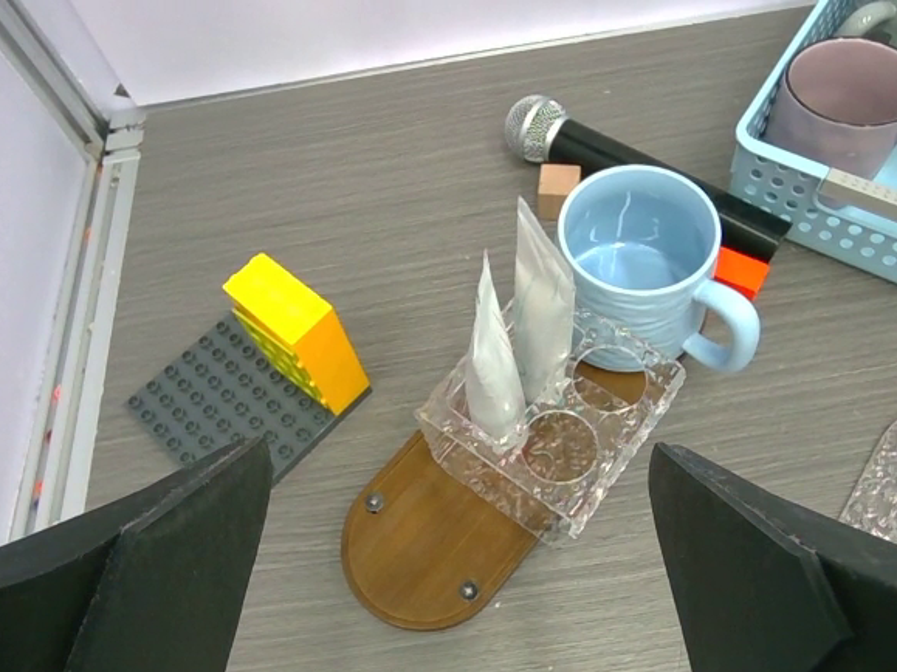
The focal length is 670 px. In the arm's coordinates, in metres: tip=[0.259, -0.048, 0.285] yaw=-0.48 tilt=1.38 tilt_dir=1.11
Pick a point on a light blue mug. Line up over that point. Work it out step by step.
Light blue mug: at (640, 220)
Spot straight below the gripper: (509, 635)
Error right in the picture ≈ 0.096 m
Error up in the picture ≈ 0.240 m
Picture right, in the arm's axes = (cos(yaw), sin(yaw)) = (cos(-0.48), sin(-0.48)) = (0.887, -0.462)
Picture up, in the arm's axes = (-sin(yaw), cos(yaw)) = (0.462, 0.887)
Move = error right * picture right + error up * picture up = 0.096 * (0.887, -0.462) + 0.240 * (0.462, 0.887) = (0.196, 0.169) m
Goal = tip + move = (0.259, -0.048) + (0.196, 0.169) = (0.455, 0.121) m
Length of the move = sqrt(0.196^2 + 0.169^2) = 0.259 m
Lined up before moving (within 0.02 m)? 0.259 >= 0.02, so no
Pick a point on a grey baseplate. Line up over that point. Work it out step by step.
Grey baseplate: at (220, 401)
Spot straight below the gripper: (509, 635)
Error right in the picture ≈ -0.196 m
Error up in the picture ≈ 0.155 m
Picture right, in the arm's axes = (cos(yaw), sin(yaw)) = (cos(-0.48), sin(-0.48)) = (0.887, -0.462)
Picture up, in the arm's axes = (-sin(yaw), cos(yaw)) = (0.462, 0.887)
Move = error right * picture right + error up * picture up = -0.196 * (0.887, -0.462) + 0.155 * (0.462, 0.887) = (-0.102, 0.228) m
Goal = tip + move = (0.259, -0.048) + (-0.102, 0.228) = (0.157, 0.180) m
Length of the move = sqrt((-0.102)^2 + 0.228^2) = 0.250 m
Lined up before moving (within 0.02 m)? 0.250 >= 0.02, so no
